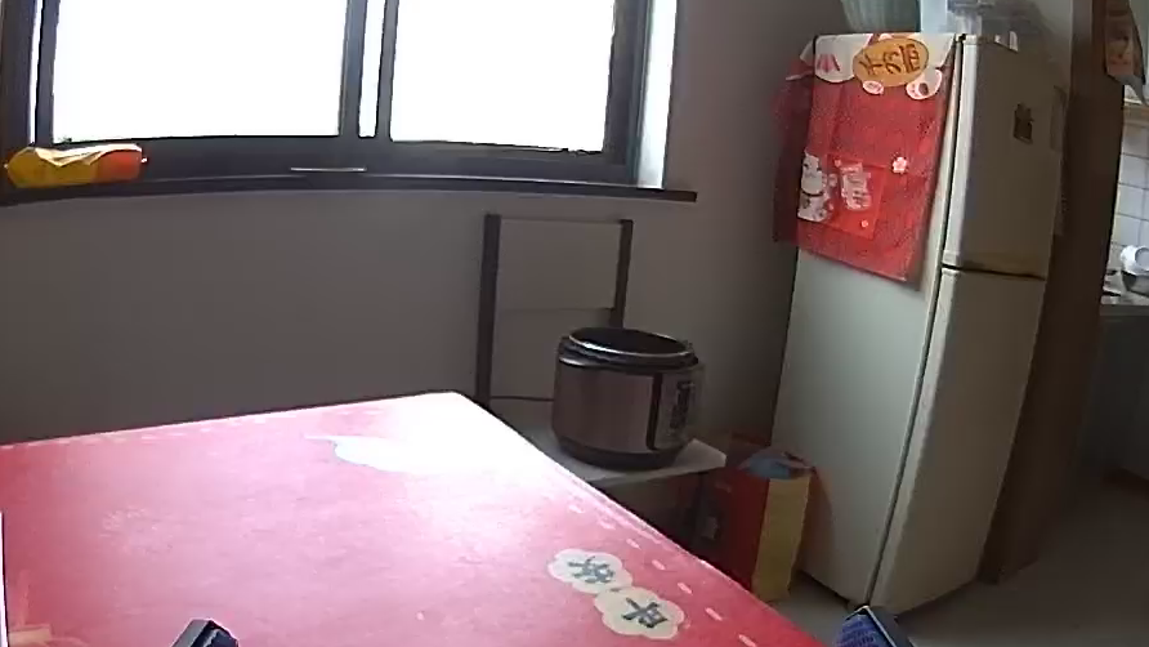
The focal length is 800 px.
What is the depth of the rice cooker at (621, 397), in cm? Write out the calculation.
Actual size ~ 26.2 cm
Opposite edges: (554, 386), (694, 410)
Size in pixels = sqrt((694 - 554)**2 + (410 - 386)**2) = 142 px
Distance from the camera = focal length * actual size / size in pixels = 800 * 26.2 / 142 = 147.6 cm
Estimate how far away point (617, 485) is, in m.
1.432
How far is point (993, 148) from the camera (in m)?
1.406
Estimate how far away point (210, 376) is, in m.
1.391
